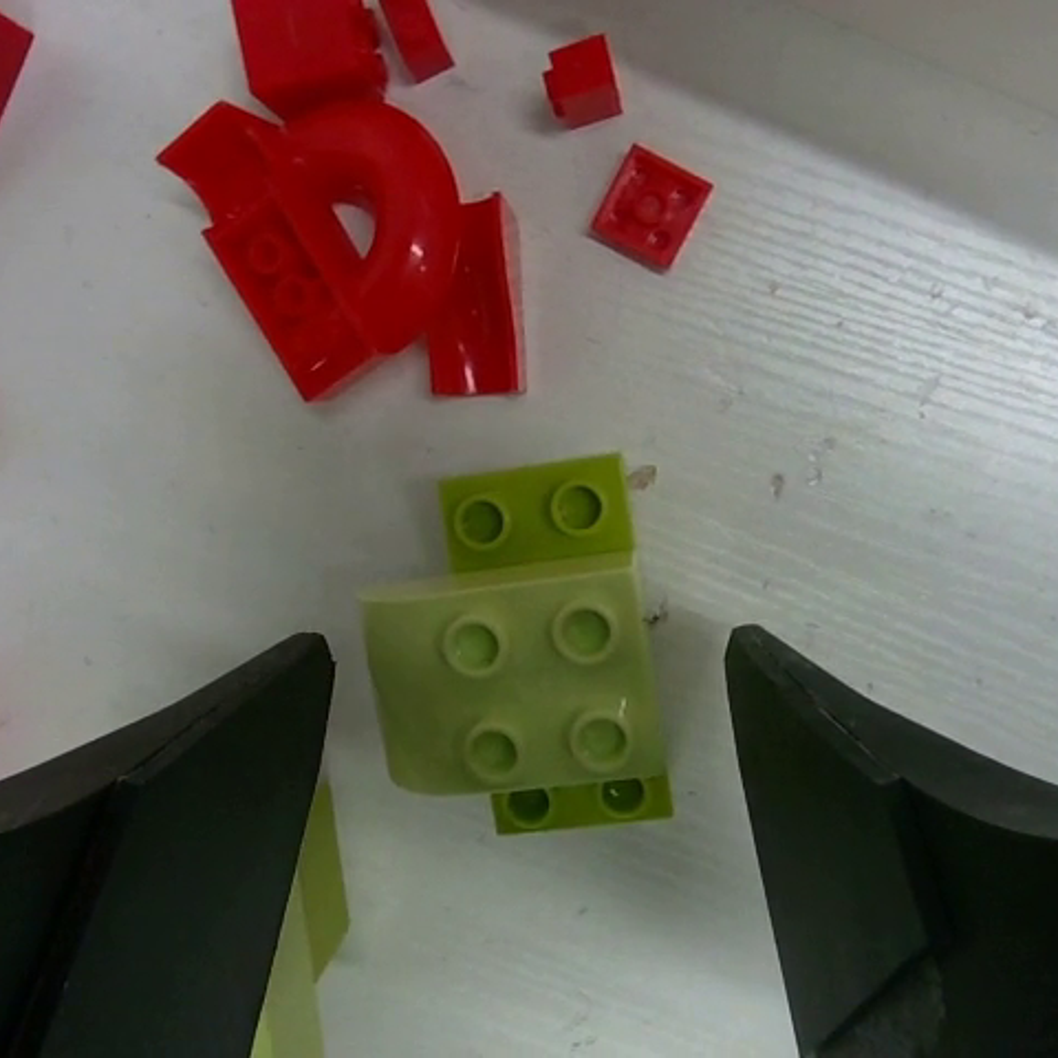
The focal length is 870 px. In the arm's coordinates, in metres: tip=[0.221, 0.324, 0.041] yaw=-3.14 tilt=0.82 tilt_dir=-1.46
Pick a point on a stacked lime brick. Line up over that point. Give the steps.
Stacked lime brick: at (521, 649)
Going straight down, the gripper lands at: (526, 647)
Error right in the image ≈ 0.002 m
Error up in the image ≈ 0.004 m
Image right, in the arm's axes = (cos(yaw), sin(yaw)) = (cos(-3.14), sin(-3.14)) = (-1.000, -0.002)
Image up, in the arm's axes = (-sin(yaw), cos(yaw)) = (0.002, -1.000)
Move = error right · image right + error up · image up = 0.002 · (-1.000, -0.002) + 0.004 · (0.002, -1.000) = (-0.002, -0.004) m
New position = tip + move = (0.221, 0.324) + (-0.002, -0.004) = (0.219, 0.320) m
Distance to move = √((-0.002)² + (-0.004)²) = 0.004 m
Lined up to begin with (within 0.02 m)? 0.004 < 0.02, so yes
